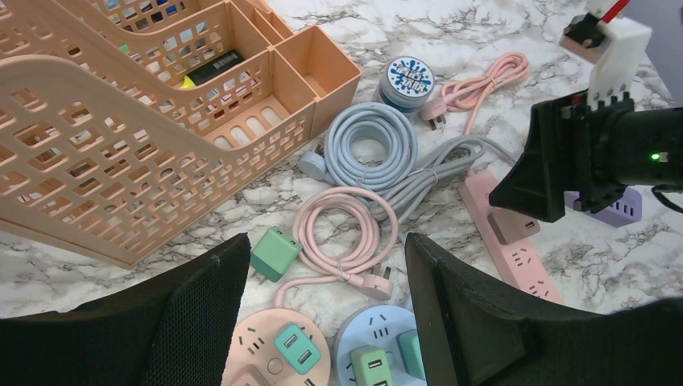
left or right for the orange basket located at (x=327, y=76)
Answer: left
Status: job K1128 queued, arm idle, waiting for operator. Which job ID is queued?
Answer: The queued job is K1128.
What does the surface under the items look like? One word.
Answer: Marble
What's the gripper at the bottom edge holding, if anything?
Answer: Nothing, its fingers are open.
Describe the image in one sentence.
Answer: An overhead view of coiled cords, small colored blocks, round discs and a large slotted basket, with black gripper fingers along the bottom edge and another black gripper at the right.
